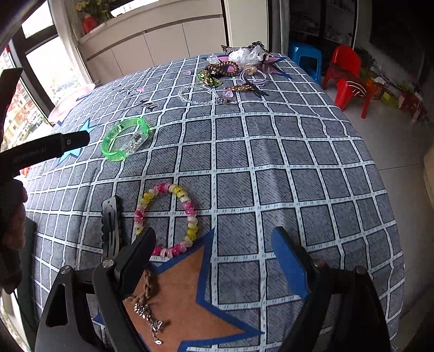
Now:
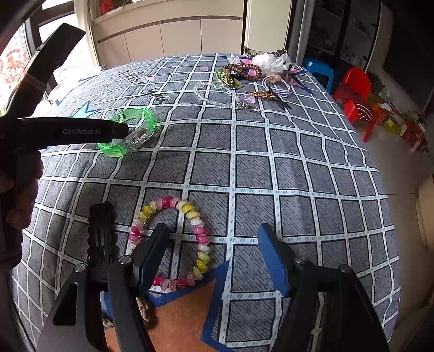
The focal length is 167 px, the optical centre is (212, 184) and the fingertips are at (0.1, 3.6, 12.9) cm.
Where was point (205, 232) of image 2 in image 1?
[192, 206]
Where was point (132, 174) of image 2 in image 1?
[133, 171]
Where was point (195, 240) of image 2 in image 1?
[185, 215]
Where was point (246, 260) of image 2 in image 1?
[229, 227]
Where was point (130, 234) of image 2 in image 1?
[135, 217]
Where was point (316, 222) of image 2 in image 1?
[293, 190]
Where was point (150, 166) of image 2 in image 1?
[147, 163]
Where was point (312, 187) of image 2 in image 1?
[287, 160]
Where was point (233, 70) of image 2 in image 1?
[213, 70]
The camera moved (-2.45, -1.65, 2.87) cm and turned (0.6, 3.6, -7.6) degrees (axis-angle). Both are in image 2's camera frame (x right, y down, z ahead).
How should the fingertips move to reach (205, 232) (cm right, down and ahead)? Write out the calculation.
Match in image 1: (192, 206)
Lens distortion: small
With the camera's turn undone = (192, 206) rotated by (-0.6, -3.6, 7.6) degrees = (178, 204)
Parallax in y = 204 - 232 = -28 px
Pixels from centre = 204 - 184 = 20 px
Depth = (focal length * move down - pixels from centre * move ahead) / parallax = (167 * (-1.65) - 20 * 2.87) / (-28) = (-275.55 - 57.4) / (-28) = -332.95 / (-28) = 11.9 cm
Right of the camera = (x - centre x) * depth / focal length = (205 - 212) * 11.9 / 167 = -0.5 cm
Down from the camera = (y - centre y) * depth / focal length = (232 - 184) * 11.9 / 167 = 3.4 cm
From the fingertips = (right, down, depth) - fingertips = (-0.5, 3.4, 11.9) - (0.1, 3.6, 12.9) = (-0.6, -0.2, -1.0) cm
Would the fingertips close on that exact spot? yes
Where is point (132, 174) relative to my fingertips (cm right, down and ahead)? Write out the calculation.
Match in image 1: (133, 171)
Lens distortion: too large to triangulate
Depth by eye ~ 14.9 cm
Right of the camera ~ -7.8 cm
Down from the camera ~ -1.0 cm
From the fingertips = (right, down, depth) - fingertips = (-7.8, -1.0, 14.9) - (0.1, 3.6, 12.9) = (-7.9, -4.6, 2.0) cm
Would the fingertips close on that exact spot? no
